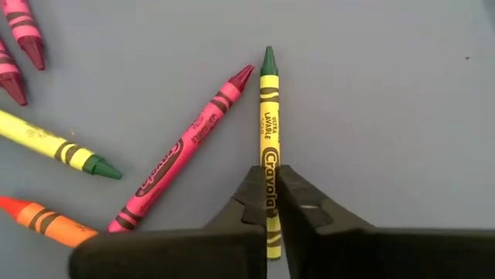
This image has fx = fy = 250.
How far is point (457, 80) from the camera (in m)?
0.13
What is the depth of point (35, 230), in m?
0.10
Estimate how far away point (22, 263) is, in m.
0.10
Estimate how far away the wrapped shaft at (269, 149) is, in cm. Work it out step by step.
Actual span ≈ 9.1 cm
Edge pixels: (268, 47), (272, 259)
Span in the image = √((272 - 268)² + (259 - 47)²) = 212 px
Distance from the camera = focal length · actual span / span in the image = 250 · 9.1 / 212 = 10.7 cm
